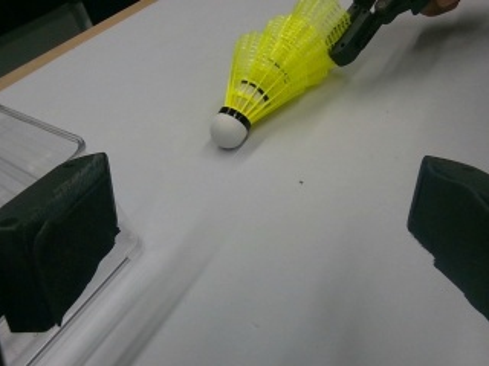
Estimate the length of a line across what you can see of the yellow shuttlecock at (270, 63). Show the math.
Physical span ~ 6.2 cm
Opposite edges: (247, 33), (294, 95)
Span in the image = sqrt((294 - 247)**2 + (95 - 33)**2) = 78 px
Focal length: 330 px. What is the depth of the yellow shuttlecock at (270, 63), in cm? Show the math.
Distance from the camera = focal length * physical span / span in the image = 330 * 6.2 / 78 = 26.2 cm
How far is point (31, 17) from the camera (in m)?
1.53
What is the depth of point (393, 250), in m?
0.17
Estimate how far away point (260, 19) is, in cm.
41.8
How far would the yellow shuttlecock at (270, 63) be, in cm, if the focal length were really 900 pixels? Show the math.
Distance from the camera = focal length * physical span / span in the image = 900 * 6.2 / 78 = 71.5 cm
